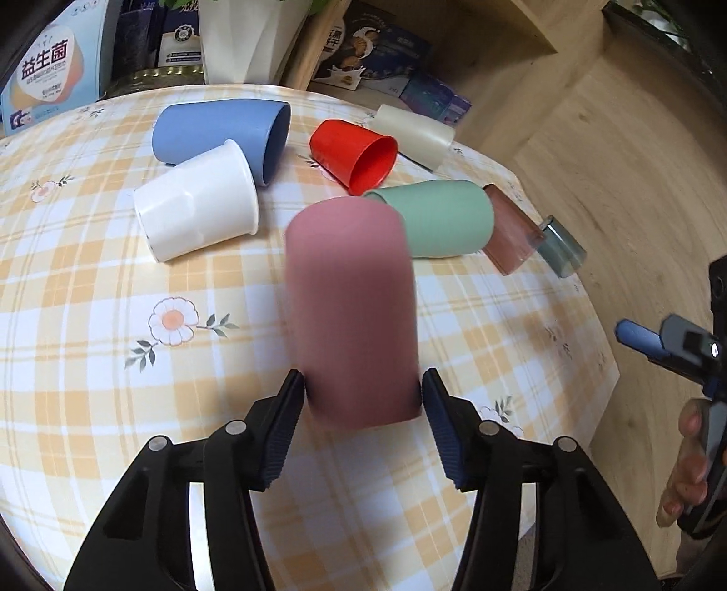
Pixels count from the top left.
If the white plastic cup at <200, 204> were nudged slightly rightward in the image, would it get farther sideways from the pink cup at <349, 273>?
Options: yes | no
no
Is pulling the red cup at <375, 161> to the right in the photo a way to move it away from the white plastic cup at <200, 204>?
Options: yes | no
yes
In a re-render with exponential distance fog, which would show stronger contrast, the pink cup at <349, 273> or the red cup at <375, 161>?
Options: the pink cup | the red cup
the pink cup
